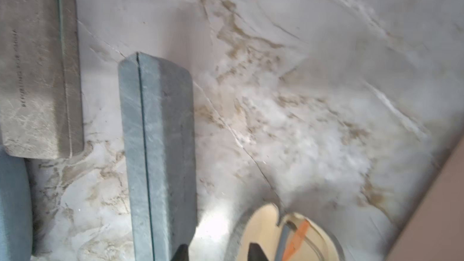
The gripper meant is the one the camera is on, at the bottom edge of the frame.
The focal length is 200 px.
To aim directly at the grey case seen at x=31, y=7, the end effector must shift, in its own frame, up.
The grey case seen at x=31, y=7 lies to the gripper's left.
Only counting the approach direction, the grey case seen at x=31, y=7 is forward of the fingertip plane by 15 cm.
